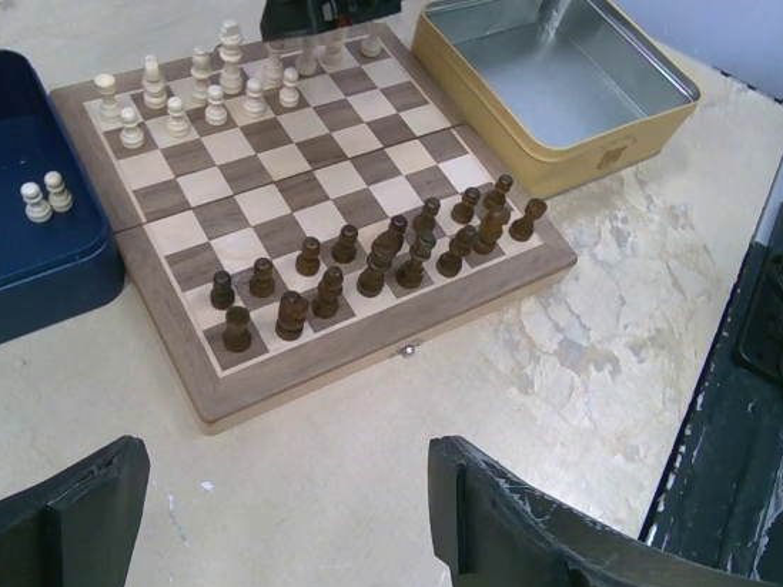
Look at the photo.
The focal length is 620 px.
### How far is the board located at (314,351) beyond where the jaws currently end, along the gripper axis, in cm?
17 centimetres

